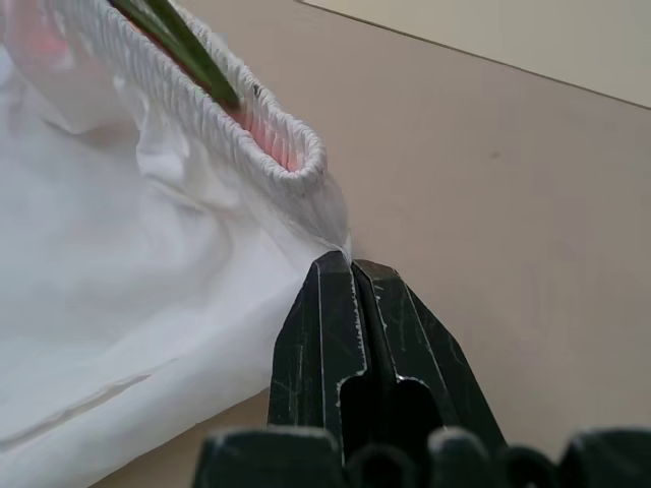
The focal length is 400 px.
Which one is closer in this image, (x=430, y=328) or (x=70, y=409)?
(x=430, y=328)

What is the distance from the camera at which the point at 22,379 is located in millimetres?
157

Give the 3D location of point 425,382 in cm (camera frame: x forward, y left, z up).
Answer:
(5.8, -1.5, -2.1)

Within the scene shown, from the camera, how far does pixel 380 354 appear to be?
0.063 meters

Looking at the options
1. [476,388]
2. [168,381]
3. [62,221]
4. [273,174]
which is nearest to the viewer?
[476,388]

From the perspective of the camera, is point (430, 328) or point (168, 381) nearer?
point (430, 328)

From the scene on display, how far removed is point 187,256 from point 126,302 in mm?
34

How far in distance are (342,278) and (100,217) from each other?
0.155 meters

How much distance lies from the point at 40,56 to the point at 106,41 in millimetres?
75

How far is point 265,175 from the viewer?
0.300ft

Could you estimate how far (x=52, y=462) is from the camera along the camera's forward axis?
133 millimetres

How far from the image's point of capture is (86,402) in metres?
0.146

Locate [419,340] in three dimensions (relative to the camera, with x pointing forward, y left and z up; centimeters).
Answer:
(6.5, -1.6, -1.6)

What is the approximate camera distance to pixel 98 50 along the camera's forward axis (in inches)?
5.51

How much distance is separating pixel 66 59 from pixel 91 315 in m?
0.108

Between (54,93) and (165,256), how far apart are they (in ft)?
0.321

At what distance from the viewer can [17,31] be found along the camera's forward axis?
0.180 metres

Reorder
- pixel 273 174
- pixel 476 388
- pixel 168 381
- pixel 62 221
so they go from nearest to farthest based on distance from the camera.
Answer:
1. pixel 476 388
2. pixel 273 174
3. pixel 168 381
4. pixel 62 221

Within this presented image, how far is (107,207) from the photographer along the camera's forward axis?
189mm

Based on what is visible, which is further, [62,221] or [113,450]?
[62,221]

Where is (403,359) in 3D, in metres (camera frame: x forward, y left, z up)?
(0.061, -0.013, -0.018)

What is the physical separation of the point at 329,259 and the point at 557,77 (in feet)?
0.769

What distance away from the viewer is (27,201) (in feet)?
0.633
